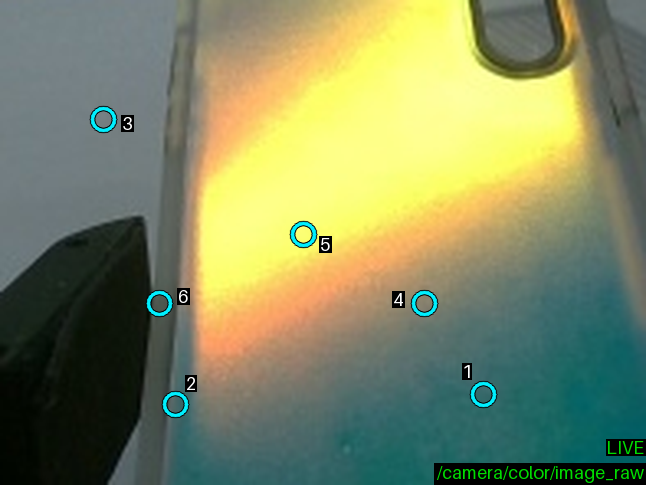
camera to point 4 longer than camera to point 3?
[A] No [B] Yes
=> [A]
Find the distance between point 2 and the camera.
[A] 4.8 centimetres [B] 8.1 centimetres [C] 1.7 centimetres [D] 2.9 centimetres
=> [B]
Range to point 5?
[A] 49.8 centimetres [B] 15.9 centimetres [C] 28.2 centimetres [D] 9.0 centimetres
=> [D]
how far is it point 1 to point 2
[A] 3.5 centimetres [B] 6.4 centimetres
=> [A]
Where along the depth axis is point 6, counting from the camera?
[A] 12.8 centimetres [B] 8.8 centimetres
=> [B]
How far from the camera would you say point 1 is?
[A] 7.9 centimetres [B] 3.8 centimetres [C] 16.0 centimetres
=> [A]
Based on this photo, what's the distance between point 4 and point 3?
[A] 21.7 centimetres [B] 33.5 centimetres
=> [A]
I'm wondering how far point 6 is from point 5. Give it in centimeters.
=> 2.0 centimetres.
